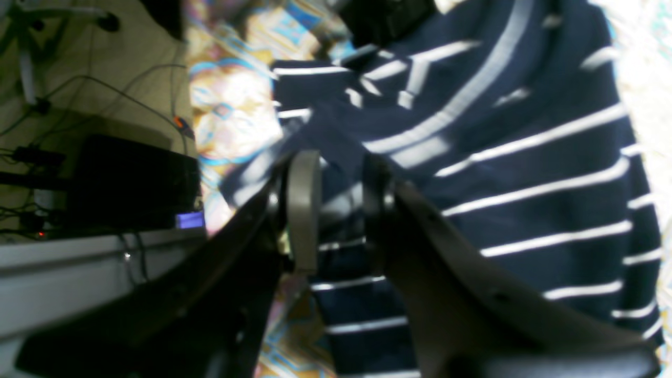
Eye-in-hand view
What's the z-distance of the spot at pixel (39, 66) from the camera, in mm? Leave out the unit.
1109
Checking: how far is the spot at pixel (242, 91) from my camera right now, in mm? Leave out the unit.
228
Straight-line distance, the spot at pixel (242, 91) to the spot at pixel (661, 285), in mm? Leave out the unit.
327
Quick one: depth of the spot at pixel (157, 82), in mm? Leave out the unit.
1071
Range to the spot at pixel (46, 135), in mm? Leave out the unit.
1084
